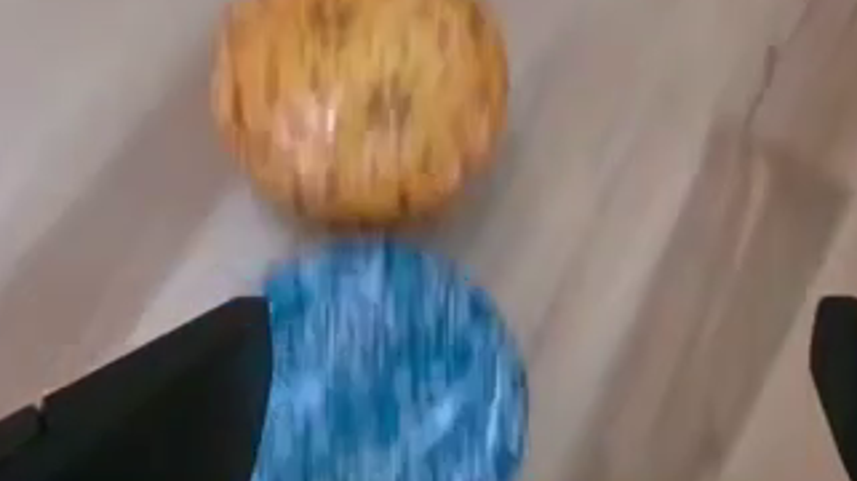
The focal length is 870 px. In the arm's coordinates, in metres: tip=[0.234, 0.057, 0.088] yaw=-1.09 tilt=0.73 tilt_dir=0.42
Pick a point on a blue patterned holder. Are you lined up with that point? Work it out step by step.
Blue patterned holder: at (391, 455)
Where the gripper would land if lowered straight down: (519, 392)
Error right in the picture: about -0.020 m
Error up in the picture: about -0.011 m
Picture right, in the arm's axes = (cos(yaw), sin(yaw)) = (cos(-1.09), sin(-1.09)) = (0.462, -0.887)
Picture up, in the arm's axes = (-sin(yaw), cos(yaw)) = (0.887, 0.462)
Move = error right * picture right + error up * picture up = -0.020 * (0.462, -0.887) + (-0.011) * (0.887, 0.462) = (-0.019, 0.013) m
Target = tip + move = (0.234, 0.057) + (-0.019, 0.013) = (0.215, 0.070) m
Distance to move = sqrt((-0.019)^2 + 0.013^2) = 0.023 m
Lined up (within 0.02 m)? 0.023 >= 0.02, so no
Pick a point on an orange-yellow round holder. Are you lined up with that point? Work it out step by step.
Orange-yellow round holder: at (361, 54)
Where the gripper would land if lowered straight down: (519, 392)
Error right in the picture: about -0.028 m
Error up in the picture: about 0.060 m
Picture right, in the arm's axes = (cos(yaw), sin(yaw)) = (cos(-1.09), sin(-1.09)) = (0.462, -0.887)
Picture up, in the arm's axes = (-sin(yaw), cos(yaw)) = (0.887, 0.462)
Move = error right * picture right + error up * picture up = -0.028 * (0.462, -0.887) + 0.060 * (0.887, 0.462) = (0.040, 0.053) m
Target = tip + move = (0.234, 0.057) + (0.040, 0.053) = (0.274, 0.110) m
Distance to move = sqrt(0.040^2 + 0.053^2) = 0.066 m
Lined up (within 0.02 m)? 0.066 >= 0.02, so no
